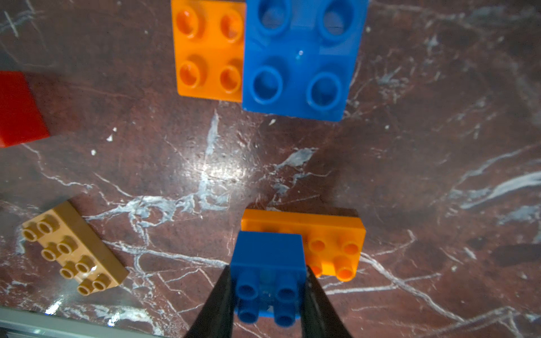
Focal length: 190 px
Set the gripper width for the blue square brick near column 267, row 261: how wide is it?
3.1 centimeters
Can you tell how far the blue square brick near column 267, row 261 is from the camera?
8.1 centimeters
